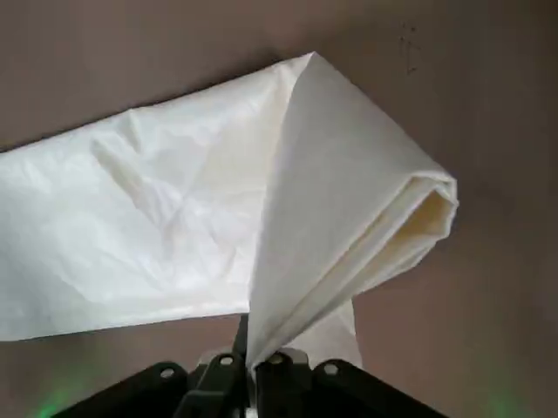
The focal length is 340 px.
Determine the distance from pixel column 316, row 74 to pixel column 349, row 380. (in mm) Best guess: 168 mm.
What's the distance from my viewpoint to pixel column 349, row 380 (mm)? 96 mm.
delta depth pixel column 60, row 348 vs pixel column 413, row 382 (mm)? Just about 68 mm.
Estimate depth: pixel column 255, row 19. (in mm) About 250 mm.
